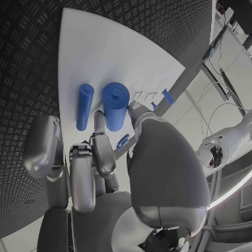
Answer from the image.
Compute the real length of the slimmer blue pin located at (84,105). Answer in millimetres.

approx. 47 mm

